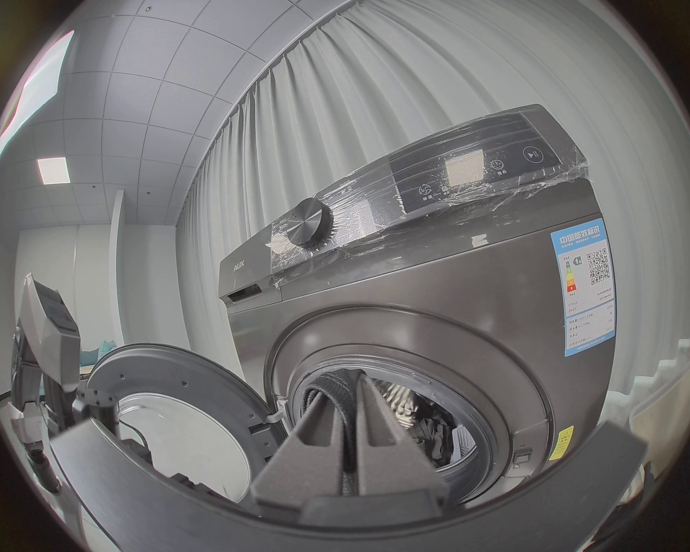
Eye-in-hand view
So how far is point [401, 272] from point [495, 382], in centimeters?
14.4 cm.

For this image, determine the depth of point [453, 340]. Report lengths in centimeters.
15.4 cm.

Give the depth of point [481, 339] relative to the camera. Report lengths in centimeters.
13.9 cm.

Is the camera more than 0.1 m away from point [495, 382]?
Yes.

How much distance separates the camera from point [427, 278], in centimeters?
15.8 cm.

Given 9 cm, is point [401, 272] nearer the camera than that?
No.

